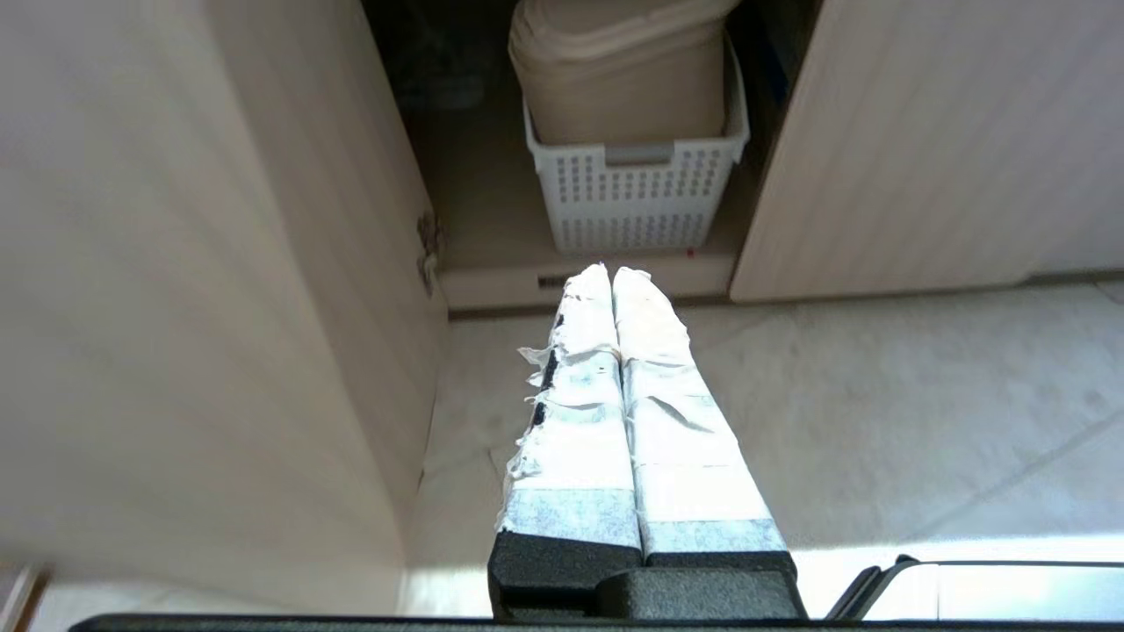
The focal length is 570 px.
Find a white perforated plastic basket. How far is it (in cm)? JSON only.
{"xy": [635, 190], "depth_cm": 71.8}
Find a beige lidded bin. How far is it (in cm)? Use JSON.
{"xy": [616, 67], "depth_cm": 59.6}
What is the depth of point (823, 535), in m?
0.68
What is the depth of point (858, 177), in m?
0.61
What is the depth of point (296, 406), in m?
0.42
